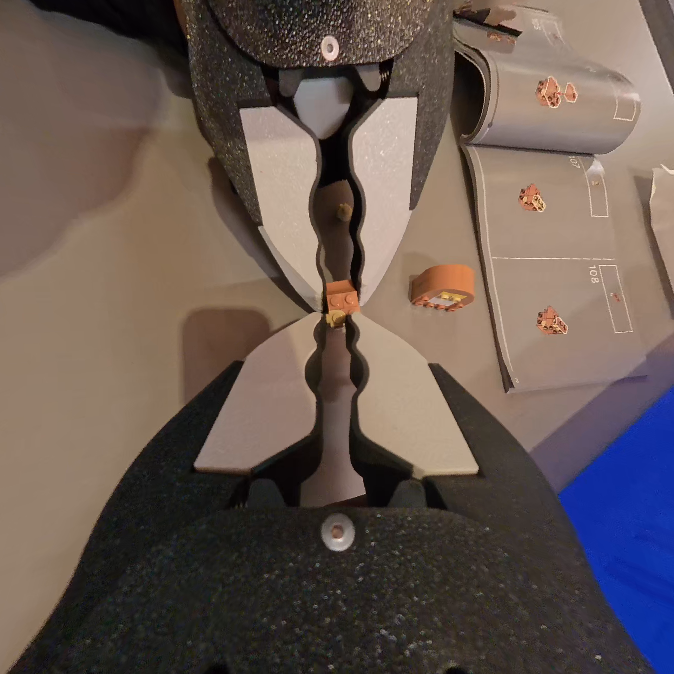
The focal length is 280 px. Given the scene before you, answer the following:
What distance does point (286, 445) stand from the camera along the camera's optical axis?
0.068 meters

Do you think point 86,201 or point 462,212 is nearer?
point 86,201

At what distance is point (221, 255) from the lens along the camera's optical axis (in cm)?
17.1

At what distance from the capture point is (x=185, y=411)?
76 mm

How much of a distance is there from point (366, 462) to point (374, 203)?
106 mm

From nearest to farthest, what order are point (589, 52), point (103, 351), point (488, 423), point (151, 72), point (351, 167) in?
point (488, 423) → point (351, 167) → point (103, 351) → point (151, 72) → point (589, 52)

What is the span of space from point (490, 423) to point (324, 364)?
0.108 m

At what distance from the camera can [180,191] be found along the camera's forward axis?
0.173m

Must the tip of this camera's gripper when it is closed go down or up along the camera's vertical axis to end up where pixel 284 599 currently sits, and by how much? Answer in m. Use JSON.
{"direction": "down", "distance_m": 0.049}

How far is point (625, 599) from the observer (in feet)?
0.367

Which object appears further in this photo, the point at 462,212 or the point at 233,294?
the point at 462,212

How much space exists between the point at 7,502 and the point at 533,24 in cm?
50.5

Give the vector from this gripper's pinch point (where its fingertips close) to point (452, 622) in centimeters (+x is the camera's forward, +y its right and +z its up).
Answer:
(-10.4, 1.7, -5.0)

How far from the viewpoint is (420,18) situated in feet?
0.306

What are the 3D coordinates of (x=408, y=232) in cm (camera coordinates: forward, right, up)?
(19.9, 5.0, 7.3)

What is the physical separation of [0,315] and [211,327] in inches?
3.96

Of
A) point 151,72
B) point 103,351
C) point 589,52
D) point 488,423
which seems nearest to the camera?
point 488,423

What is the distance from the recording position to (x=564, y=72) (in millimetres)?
202

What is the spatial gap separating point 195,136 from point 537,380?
0.911 feet

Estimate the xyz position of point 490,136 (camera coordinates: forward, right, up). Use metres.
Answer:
(0.205, 0.112, 0.145)

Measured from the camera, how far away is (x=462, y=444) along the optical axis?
70 millimetres

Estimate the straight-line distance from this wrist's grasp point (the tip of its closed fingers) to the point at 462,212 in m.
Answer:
0.142

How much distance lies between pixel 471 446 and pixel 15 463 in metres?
0.199

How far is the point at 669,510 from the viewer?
0.442 ft

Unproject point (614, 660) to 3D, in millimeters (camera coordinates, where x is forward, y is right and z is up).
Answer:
(40, 39, -46)

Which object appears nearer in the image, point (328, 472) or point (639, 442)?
point (328, 472)

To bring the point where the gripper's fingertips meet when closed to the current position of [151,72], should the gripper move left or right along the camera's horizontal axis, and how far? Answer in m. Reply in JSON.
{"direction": "left", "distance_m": 0.119}
